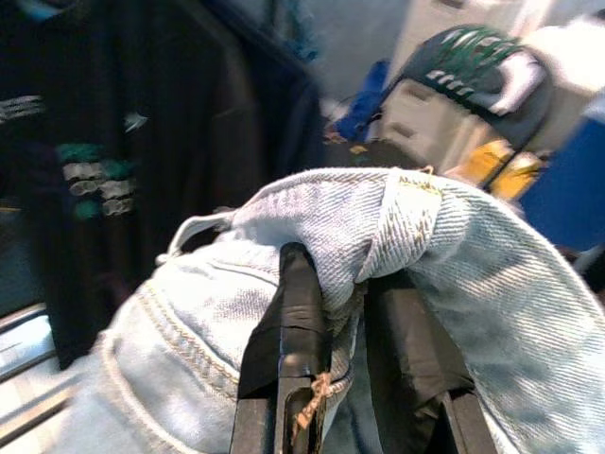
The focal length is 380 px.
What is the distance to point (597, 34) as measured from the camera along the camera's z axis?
94.5cm

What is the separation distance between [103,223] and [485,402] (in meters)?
0.48

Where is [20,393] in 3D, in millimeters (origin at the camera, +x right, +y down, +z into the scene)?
(-569, 343, 765)

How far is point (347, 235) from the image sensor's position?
0.260ft

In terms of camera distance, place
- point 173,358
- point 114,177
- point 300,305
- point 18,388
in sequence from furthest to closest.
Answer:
point 18,388 → point 114,177 → point 173,358 → point 300,305

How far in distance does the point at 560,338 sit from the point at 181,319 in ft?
0.31

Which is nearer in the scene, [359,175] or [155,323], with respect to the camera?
[359,175]

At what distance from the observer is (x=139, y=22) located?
30.0 cm

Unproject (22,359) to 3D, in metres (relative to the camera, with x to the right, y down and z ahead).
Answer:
(-0.598, 0.290, 0.808)

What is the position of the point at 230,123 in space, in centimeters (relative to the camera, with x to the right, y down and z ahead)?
(-5.8, -8.0, 30.5)

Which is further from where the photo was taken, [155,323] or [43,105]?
[43,105]

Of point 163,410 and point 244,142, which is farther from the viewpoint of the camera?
point 244,142

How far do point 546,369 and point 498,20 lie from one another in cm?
120.4

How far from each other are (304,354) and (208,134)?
293mm

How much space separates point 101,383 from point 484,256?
112 mm

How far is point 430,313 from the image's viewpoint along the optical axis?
0.07 metres

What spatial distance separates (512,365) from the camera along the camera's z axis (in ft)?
0.29

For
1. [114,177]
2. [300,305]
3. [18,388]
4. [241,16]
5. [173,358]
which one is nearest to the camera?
[300,305]

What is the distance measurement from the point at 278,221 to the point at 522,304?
62 millimetres

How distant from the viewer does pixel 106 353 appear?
118 millimetres

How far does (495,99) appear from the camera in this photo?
2.520 feet

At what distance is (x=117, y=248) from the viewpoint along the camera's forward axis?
488 mm

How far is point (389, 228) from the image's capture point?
75 millimetres
